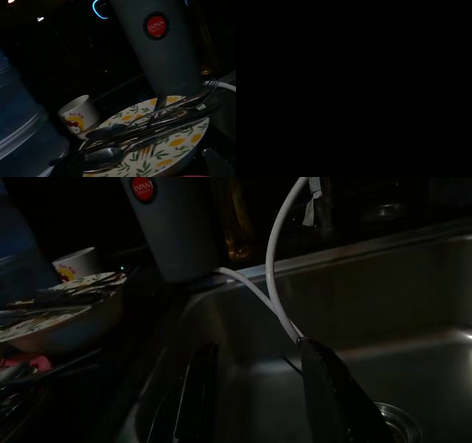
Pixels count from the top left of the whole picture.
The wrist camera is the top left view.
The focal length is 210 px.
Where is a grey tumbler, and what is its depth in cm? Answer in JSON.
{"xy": [156, 38], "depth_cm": 37.5}
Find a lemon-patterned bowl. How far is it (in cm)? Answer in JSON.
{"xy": [182, 146], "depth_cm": 22.2}
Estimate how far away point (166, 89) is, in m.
0.429
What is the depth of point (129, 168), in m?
0.233
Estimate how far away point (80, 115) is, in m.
0.455
